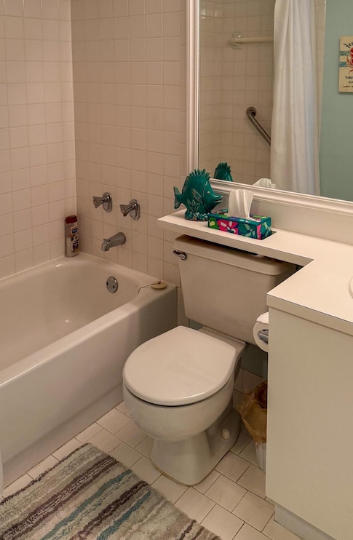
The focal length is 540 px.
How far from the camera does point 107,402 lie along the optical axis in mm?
2336

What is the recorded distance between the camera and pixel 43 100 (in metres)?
2.52

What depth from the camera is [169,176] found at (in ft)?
7.72

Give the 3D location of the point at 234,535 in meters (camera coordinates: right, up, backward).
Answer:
(0.18, -0.84, -1.76)

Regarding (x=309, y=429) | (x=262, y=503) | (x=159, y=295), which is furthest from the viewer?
(x=159, y=295)

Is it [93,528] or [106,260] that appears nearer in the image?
[93,528]

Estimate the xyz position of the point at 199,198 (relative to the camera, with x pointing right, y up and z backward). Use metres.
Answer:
(0.09, 0.27, -2.06)

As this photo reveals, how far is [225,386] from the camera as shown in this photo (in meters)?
1.84

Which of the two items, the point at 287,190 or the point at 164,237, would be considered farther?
the point at 164,237

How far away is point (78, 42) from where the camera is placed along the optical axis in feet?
8.33

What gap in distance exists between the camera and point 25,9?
2.34 meters

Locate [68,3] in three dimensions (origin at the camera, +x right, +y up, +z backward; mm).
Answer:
(-511, 1258, -2506)

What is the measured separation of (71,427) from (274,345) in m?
1.02

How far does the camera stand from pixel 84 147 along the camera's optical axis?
2.67 meters

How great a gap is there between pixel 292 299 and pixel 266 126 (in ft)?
2.66

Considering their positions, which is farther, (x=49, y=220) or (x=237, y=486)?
(x=49, y=220)

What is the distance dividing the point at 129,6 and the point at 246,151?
2.76 ft

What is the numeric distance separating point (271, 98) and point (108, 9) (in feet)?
3.02

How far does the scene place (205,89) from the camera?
2.12 metres

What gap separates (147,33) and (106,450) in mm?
1702

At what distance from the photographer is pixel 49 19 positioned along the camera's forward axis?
8.02 ft

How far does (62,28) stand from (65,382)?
1.64m

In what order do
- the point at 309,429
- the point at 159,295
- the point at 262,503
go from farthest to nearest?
the point at 159,295 > the point at 262,503 > the point at 309,429
